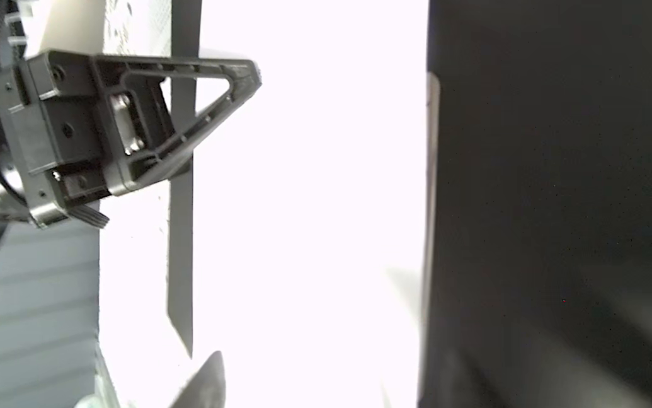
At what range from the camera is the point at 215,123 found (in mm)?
212

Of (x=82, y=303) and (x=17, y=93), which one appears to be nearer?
(x=17, y=93)

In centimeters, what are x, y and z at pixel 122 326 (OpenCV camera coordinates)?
(-26.3, 14.2, 59.1)

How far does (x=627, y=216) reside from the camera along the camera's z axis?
0.093 meters

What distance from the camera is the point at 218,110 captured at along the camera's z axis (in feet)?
0.705

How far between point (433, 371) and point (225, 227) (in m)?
0.166

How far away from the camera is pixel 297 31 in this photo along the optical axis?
0.188 meters

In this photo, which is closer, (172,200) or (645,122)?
(645,122)

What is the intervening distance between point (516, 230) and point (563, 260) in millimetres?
13

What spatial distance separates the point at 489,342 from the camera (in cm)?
12.8

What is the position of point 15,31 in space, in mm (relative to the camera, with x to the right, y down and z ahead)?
(-171, -90, 227)

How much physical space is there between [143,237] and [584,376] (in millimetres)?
442

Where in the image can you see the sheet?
(317, 155)

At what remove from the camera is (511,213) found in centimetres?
11.7

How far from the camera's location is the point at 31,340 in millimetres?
715

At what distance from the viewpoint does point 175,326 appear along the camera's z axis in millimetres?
390

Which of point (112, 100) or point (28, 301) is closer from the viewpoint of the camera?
point (112, 100)

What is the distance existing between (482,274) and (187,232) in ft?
0.869
